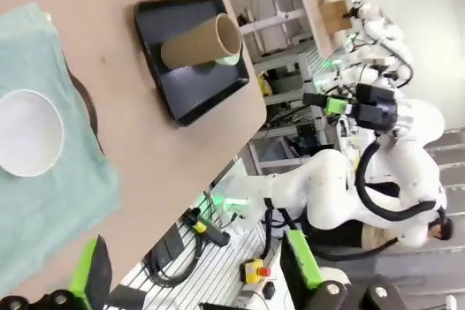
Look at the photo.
### How long does the tan cup at <213, 40> measure from end to end?
(A) 11.7 centimetres (B) 17.1 centimetres
(B)

